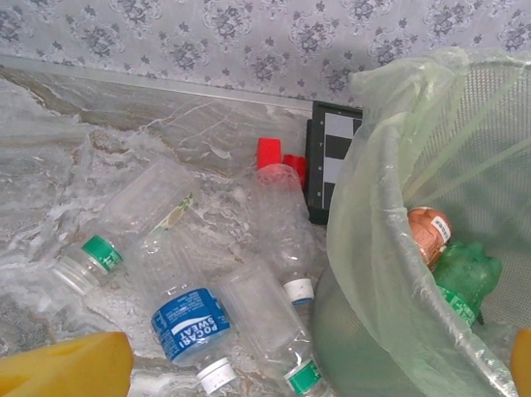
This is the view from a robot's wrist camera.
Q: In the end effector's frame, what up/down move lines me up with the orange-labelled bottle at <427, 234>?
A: Move 4.6 in down.
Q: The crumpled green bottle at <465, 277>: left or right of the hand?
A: Right, as far as I can tell.
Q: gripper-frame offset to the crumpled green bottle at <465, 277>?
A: You'd move 5.7 in right, 5.9 in down and 9.5 in forward.
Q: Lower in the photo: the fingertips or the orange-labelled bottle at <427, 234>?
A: The fingertips are lower in the photo.
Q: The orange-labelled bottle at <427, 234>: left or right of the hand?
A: Right, as far as I can tell.
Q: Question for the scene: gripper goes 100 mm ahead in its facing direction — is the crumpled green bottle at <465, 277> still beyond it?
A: Yes.
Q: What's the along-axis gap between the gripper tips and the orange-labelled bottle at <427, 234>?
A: About 10.7 in.
